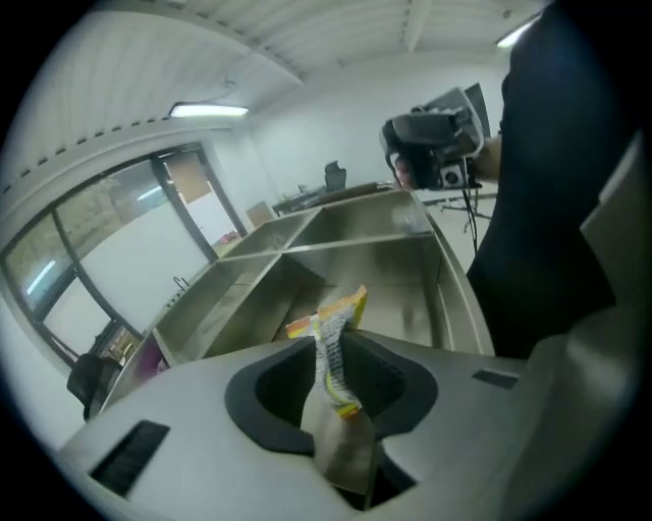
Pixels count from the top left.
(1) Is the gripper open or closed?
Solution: Partly closed, around a wrapper.
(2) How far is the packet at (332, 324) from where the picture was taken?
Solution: It's roughly 10.2 centimeters from the lens.
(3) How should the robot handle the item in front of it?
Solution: Grip it gently, without crushing it.
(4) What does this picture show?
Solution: A fisheye view from a gripper shows a crinkled, colourful wrapper at its jaws above a divided bin, in a white room with large windows and a person holding a dark device on the right.
